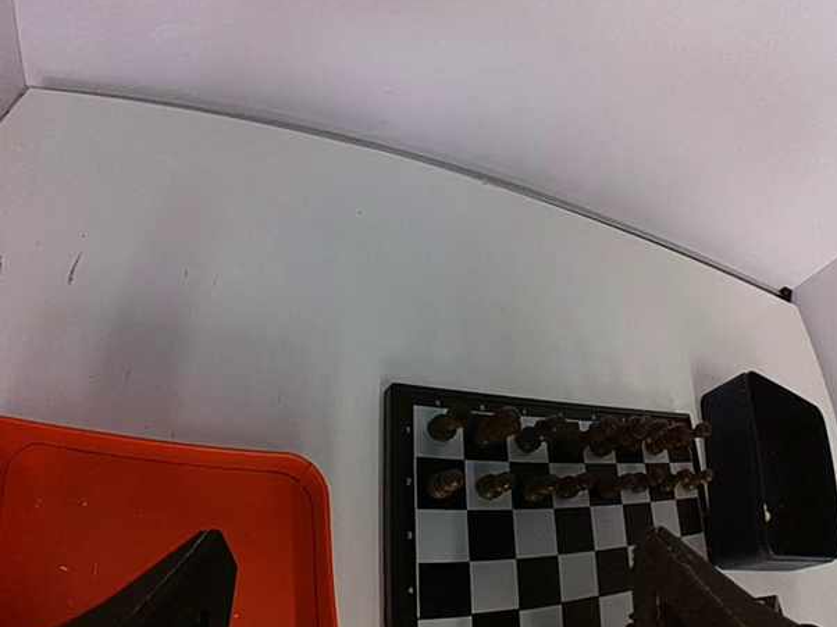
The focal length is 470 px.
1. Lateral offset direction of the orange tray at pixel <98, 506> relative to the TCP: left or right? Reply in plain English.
Left!
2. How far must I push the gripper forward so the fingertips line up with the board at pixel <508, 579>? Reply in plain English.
It's 10.2 cm.
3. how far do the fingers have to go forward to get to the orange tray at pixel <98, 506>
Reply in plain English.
About 7.5 cm.
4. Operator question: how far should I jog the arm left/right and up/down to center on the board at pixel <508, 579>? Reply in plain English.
Translate 4.6 cm right and 16.0 cm down.
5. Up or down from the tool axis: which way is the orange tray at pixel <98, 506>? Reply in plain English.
Shift down.
